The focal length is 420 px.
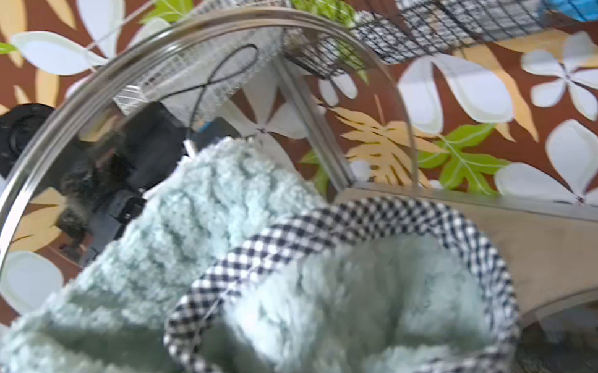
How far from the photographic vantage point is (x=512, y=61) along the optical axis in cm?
50.9

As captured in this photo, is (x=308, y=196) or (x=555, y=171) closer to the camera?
(x=308, y=196)

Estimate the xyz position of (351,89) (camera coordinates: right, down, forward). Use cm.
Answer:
(9.3, -15.3, 75.8)

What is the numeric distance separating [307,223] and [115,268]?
0.139 ft

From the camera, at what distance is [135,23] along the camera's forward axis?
698mm

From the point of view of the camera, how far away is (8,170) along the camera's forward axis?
0.330 metres

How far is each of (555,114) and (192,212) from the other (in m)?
0.535

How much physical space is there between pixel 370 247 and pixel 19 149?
1.096 ft

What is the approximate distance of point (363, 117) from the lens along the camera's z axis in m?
0.784

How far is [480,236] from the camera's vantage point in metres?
0.089

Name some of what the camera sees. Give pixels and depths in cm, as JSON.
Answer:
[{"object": "cloth", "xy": [258, 324], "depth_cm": 8.0}]

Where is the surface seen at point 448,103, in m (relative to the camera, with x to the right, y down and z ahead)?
(0.216, -0.107, 0.619)

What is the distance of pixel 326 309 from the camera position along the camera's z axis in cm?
8.2

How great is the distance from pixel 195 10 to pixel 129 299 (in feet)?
2.309

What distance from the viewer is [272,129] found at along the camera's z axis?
851mm

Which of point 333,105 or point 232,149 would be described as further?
point 333,105

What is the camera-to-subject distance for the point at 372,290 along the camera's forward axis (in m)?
0.088

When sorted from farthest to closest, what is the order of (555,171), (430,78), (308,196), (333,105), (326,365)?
(333,105) → (430,78) → (555,171) → (308,196) → (326,365)
